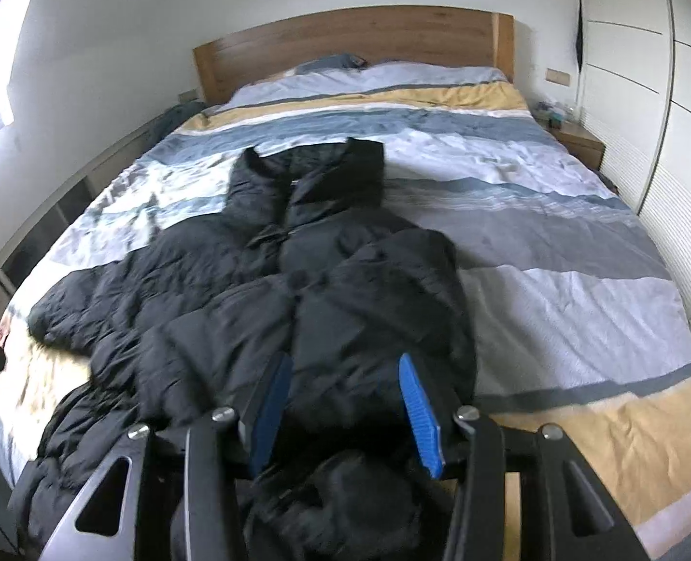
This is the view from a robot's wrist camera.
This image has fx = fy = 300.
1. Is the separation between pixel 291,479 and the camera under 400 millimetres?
yes
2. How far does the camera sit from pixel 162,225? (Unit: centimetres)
Around 59.6 centimetres.
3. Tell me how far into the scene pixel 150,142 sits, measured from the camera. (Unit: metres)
That's 1.444 metres.
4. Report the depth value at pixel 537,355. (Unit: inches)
Roughly 11.0 inches.
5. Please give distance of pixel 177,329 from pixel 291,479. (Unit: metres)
Somewhere around 0.190 metres.
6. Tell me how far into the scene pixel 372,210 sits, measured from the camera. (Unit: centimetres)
Looks like 41.8 centimetres.
